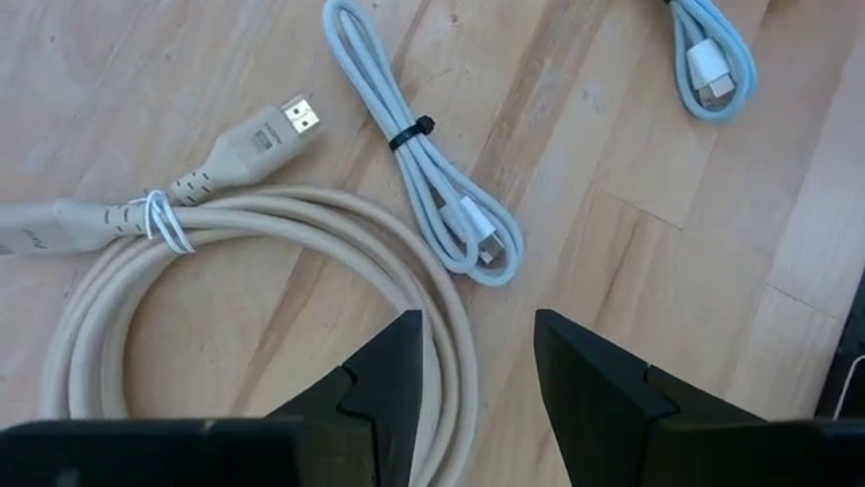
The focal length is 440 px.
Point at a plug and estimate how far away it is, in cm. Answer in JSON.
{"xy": [272, 137], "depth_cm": 15.2}
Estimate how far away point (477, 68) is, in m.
0.18
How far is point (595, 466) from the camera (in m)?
0.07
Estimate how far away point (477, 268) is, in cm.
16.8
